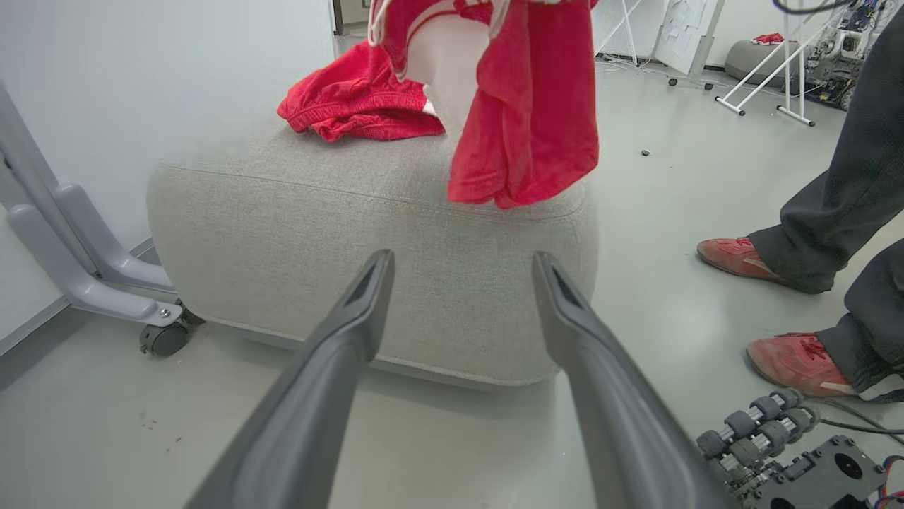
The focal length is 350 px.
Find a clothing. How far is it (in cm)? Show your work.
Position in the image: (349, 101)
Opposite edges: (358, 45), (360, 137)
Span in the image = sqrt((360 - 358)^2 + (137 - 45)^2) = 92 px
Physical span ≈ 10.3 cm
Depth = focal length * physical span / span in the image = 350 * 10.3 / 92 = 39.2 cm
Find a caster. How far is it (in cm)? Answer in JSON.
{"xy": [161, 340], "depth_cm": 52.0}
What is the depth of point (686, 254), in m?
0.834
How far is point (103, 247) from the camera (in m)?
0.560
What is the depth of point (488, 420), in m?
0.492
